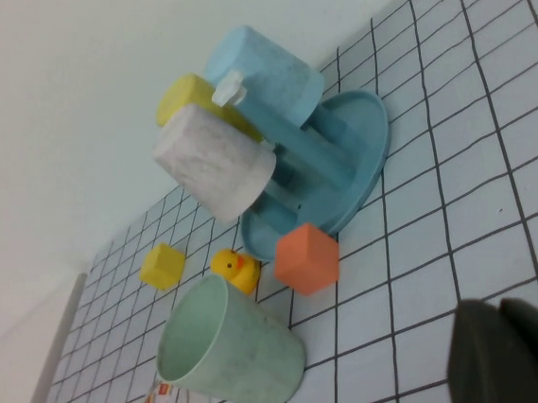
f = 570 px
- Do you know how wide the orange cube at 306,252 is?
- 0.047 metres.
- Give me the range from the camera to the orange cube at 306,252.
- 0.408 metres.
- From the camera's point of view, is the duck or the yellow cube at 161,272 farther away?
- The yellow cube.
